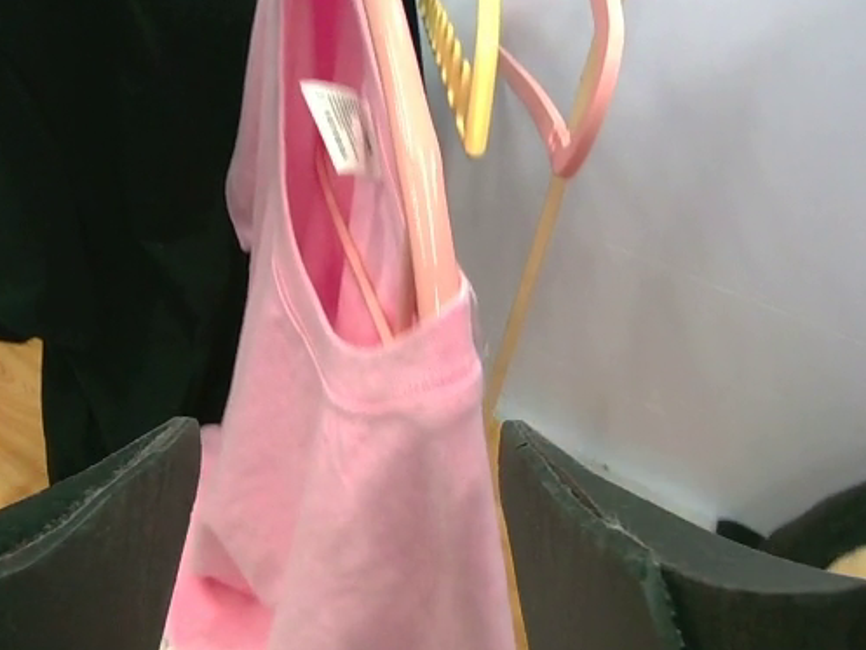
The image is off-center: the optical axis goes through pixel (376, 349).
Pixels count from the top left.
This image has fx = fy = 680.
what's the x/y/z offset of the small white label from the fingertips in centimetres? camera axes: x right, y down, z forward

(-0.5, -9.5, 6.9)

